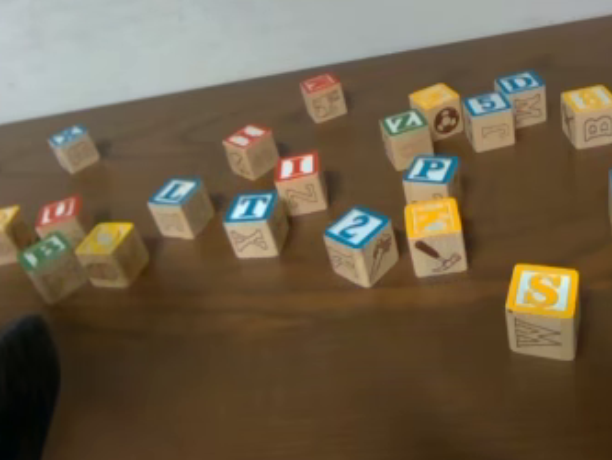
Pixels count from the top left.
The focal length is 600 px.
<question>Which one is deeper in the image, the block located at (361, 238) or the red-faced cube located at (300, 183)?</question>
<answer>red-faced cube</answer>
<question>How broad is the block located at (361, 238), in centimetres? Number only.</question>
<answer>4.4</answer>
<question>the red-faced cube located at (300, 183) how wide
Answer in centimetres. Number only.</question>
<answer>3.0</answer>
